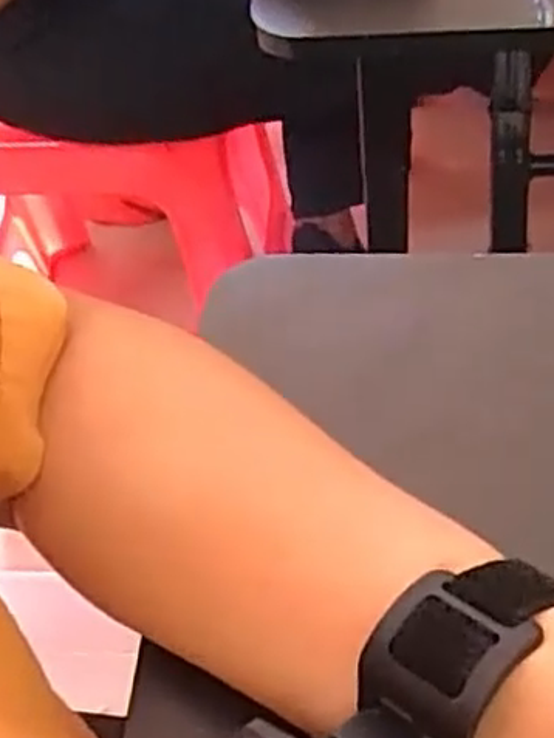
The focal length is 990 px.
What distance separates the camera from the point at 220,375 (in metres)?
0.330

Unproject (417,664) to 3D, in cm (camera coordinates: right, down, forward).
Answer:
(3.4, 7.1, 23.5)

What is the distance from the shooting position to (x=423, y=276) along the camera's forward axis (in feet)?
1.442

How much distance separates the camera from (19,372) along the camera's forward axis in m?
0.311

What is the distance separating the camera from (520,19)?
1.783 ft

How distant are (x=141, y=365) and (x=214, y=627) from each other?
89mm

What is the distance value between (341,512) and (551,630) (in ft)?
0.220

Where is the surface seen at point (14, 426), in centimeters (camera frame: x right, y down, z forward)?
(-8.0, 1.8, 31.2)

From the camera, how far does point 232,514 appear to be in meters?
0.279

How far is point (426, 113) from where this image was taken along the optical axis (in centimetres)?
143.6

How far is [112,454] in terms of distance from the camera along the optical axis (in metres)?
0.302

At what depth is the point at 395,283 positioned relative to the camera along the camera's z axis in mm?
440

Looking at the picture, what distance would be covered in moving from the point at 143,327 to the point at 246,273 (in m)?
0.112

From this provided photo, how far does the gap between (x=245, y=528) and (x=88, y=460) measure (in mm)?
60

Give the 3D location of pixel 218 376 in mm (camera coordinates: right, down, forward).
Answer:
(-19, 3, 329)

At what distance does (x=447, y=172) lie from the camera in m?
1.524

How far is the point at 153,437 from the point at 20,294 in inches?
2.49
